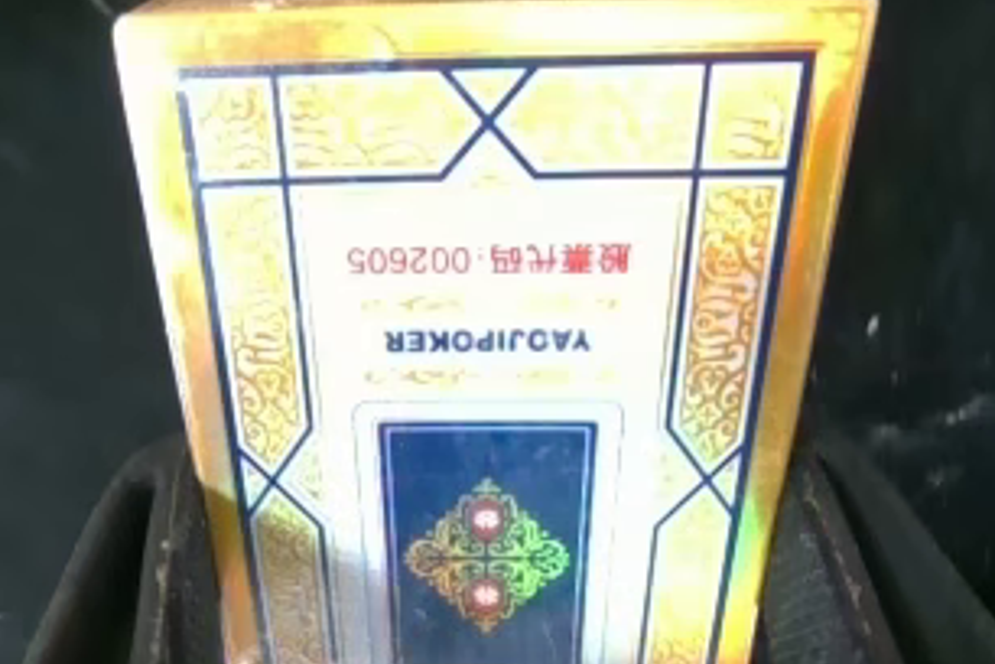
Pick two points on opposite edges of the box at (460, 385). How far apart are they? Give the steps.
Physical size ≈ 5.8 cm
Edge pixels: (180, 385), (801, 385)
Size in the image = 801 − 180 = 621 px
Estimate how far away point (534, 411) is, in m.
0.098
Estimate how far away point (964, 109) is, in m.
0.155
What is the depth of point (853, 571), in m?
0.091
